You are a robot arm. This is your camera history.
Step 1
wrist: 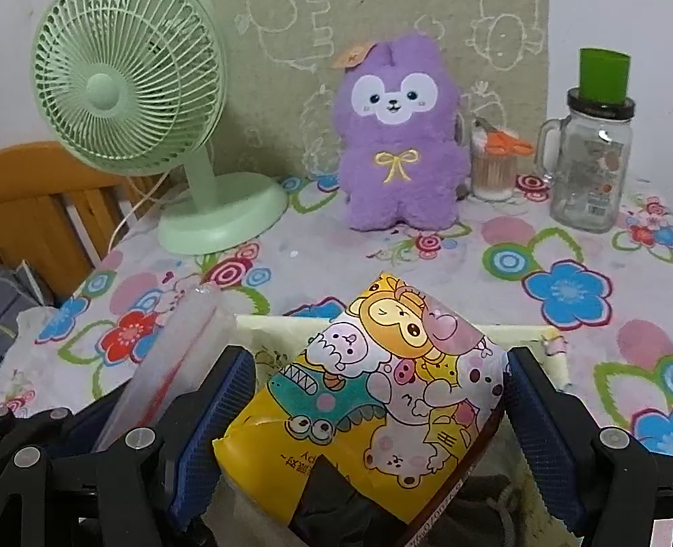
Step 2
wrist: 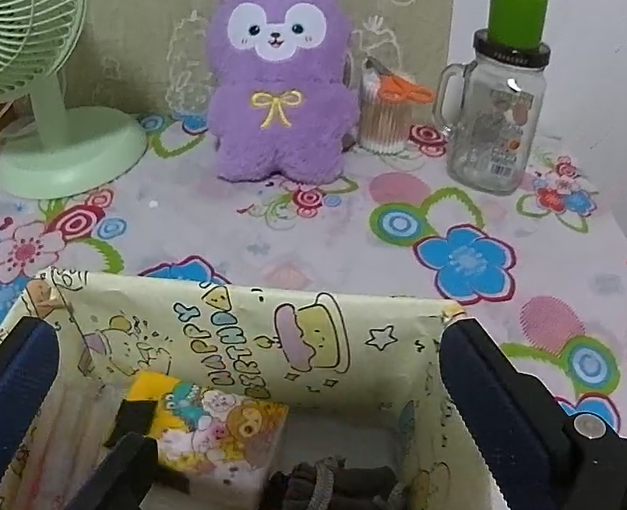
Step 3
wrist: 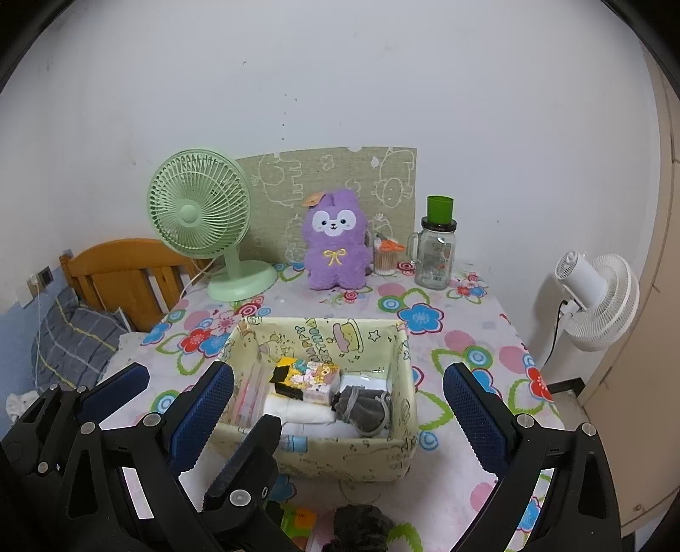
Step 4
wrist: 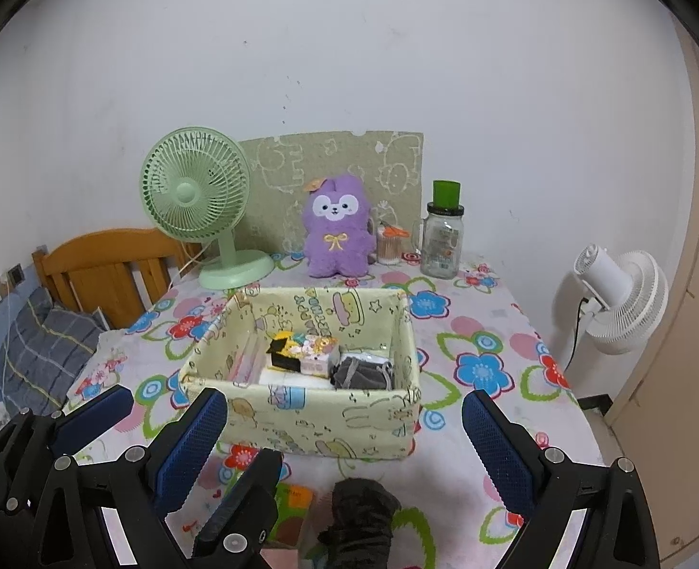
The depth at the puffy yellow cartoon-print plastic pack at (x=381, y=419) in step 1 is ten centimetres.
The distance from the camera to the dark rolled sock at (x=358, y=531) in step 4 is fifteen centimetres.
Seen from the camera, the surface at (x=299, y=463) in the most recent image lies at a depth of twenty-four centimetres.
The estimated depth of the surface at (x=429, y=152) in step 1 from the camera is forty centimetres.
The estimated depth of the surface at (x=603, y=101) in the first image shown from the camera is thirty-one centimetres.
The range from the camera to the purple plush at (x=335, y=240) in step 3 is fifty-two centimetres.
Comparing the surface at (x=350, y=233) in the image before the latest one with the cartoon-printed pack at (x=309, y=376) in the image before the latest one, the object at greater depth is the surface at (x=350, y=233) in the image before the latest one.
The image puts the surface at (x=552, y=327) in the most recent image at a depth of seventy-six centimetres.
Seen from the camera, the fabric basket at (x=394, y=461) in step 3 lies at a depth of seventeen centimetres.
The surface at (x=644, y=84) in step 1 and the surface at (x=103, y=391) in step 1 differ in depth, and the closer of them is the surface at (x=103, y=391) in step 1.
